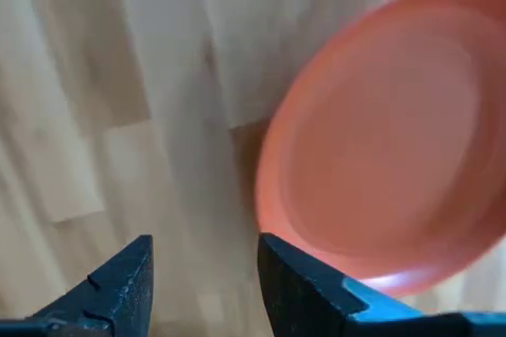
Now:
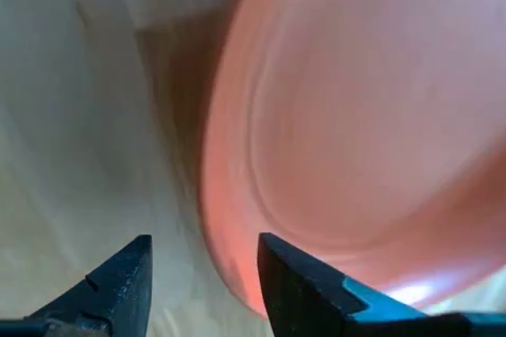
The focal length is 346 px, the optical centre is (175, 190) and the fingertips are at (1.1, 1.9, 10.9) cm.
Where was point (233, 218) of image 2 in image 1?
[274, 221]
